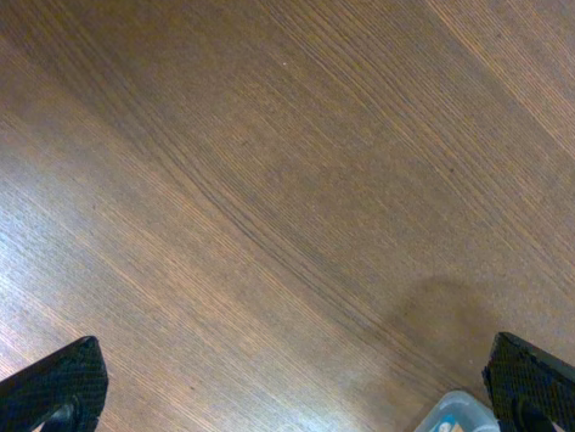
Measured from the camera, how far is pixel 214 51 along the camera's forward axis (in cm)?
36.0

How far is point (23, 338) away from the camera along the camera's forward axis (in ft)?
1.265

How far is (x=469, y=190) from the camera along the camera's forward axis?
0.378m

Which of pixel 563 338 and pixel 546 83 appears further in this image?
pixel 563 338

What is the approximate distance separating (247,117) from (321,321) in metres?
0.209

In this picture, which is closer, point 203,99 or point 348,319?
point 203,99

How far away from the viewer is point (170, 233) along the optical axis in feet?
1.236

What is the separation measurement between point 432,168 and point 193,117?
229 millimetres

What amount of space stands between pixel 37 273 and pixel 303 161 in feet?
0.897

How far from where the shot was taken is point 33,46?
356 millimetres

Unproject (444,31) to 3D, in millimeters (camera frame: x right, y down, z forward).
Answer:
(146, -172, 361)

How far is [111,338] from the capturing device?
1.272 ft

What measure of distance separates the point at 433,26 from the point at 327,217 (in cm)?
20.3

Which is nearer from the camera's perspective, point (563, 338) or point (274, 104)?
point (274, 104)

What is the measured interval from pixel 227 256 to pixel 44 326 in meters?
0.190

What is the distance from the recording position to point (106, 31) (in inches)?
14.01

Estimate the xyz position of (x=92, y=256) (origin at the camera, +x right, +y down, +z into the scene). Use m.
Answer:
(-0.184, 0.038, 0.378)

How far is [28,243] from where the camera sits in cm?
37.5

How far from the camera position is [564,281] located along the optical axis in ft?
1.282

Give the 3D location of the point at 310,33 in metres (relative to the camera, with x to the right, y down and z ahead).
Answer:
(0.021, -0.167, 0.359)

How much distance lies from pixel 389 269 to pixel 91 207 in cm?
28.9
